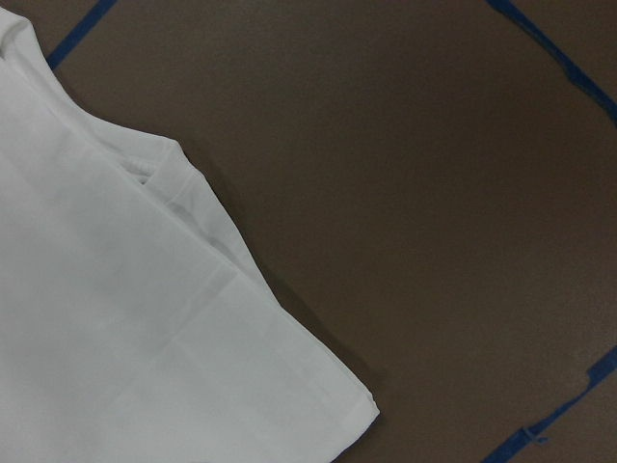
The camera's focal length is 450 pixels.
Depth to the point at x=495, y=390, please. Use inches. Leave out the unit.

10.8

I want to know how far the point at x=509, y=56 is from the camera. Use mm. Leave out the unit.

274

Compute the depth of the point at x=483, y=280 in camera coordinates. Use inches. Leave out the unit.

10.8

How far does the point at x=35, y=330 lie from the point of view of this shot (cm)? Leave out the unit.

31.1

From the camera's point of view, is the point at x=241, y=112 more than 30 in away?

No

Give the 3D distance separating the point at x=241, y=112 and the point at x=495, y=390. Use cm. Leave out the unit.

23.8

